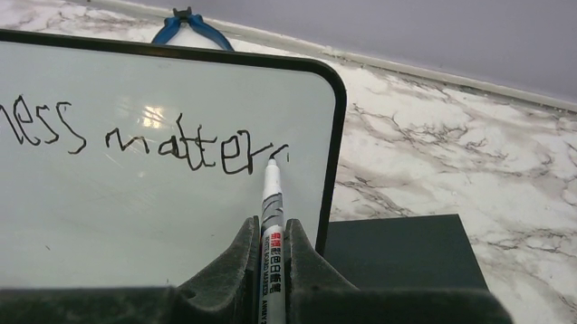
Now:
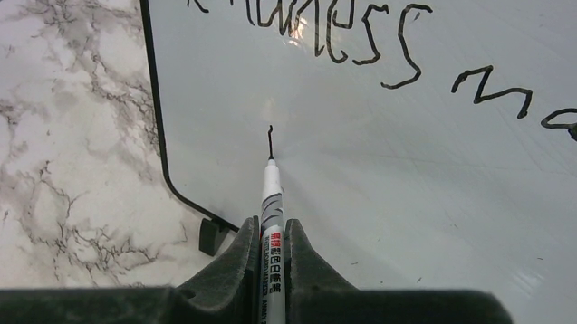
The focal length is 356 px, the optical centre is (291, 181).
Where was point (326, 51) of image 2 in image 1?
[25, 139]
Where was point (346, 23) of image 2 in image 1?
[28, 119]
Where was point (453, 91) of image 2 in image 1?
[108, 147]
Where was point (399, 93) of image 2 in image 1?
[82, 155]
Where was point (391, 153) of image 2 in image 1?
[100, 195]
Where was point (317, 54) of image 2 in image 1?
[21, 142]
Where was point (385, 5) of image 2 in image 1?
[45, 105]
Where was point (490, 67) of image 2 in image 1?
[117, 129]
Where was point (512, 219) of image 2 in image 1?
[184, 216]
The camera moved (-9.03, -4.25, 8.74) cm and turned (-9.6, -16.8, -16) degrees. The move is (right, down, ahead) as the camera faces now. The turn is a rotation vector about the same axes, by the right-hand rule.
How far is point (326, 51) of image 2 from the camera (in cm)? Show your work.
Same point in image 1: (25, 139)
Lens distortion: small
With the camera's turn undone = (25, 139) rotated by (9.6, 16.8, 16) degrees = (179, 36)
Parallax in x = 179 - 326 = -147 px
Pixels from centre = 179 - 291 = -112 px
Depth = (focal length * move right - pixels from centre * move ahead) / parallax = (356 * (-9.03) - (-112) * 8.74) / (-147) = (-3214.68 - (-978.88)) / (-147) = -2235.8 / (-147) = 15.2 cm
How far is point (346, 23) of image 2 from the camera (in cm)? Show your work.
Same point in image 1: (28, 119)
Lens distortion: small
With the camera's turn undone = (28, 119) rotated by (9.6, 16.8, 16) degrees = (185, 18)
Parallax in x = 185 - 346 = -161 px
Pixels from centre = 185 - 291 = -106 px
Depth = (focal length * move right - pixels from centre * move ahead) / parallax = (356 * (-9.03) - (-106) * 8.74) / (-161) = (-3214.68 - (-926.44)) / (-161) = -2288.24 / (-161) = 14.2 cm
